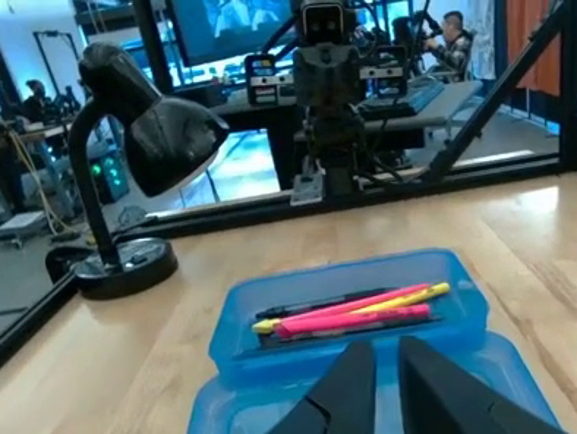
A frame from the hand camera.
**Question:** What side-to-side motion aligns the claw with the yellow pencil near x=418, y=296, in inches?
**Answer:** 2.4 inches right

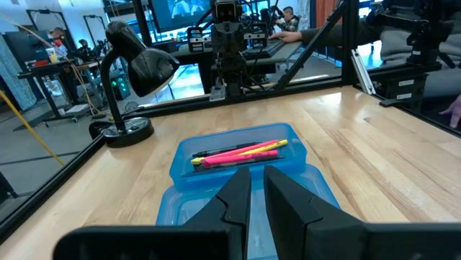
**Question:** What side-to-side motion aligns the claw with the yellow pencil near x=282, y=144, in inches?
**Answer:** 3.1 inches right

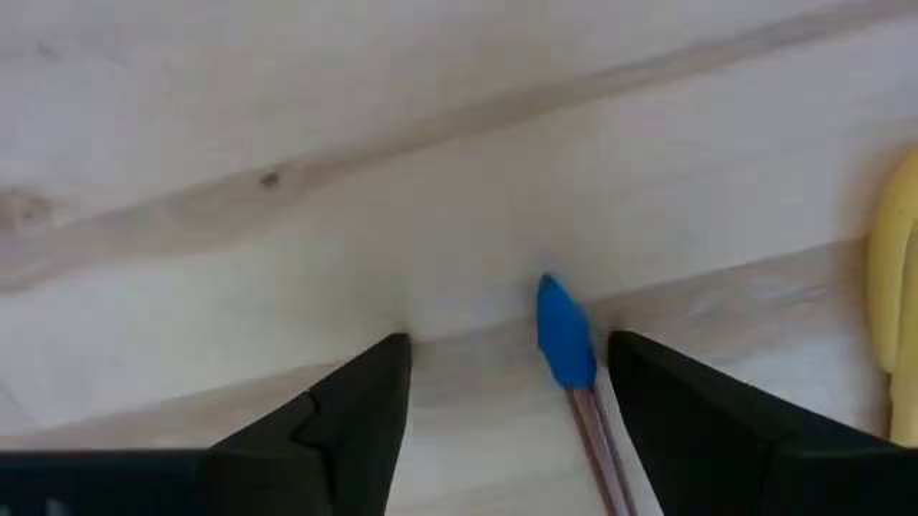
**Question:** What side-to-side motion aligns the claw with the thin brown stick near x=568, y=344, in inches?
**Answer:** 0.5 inches right

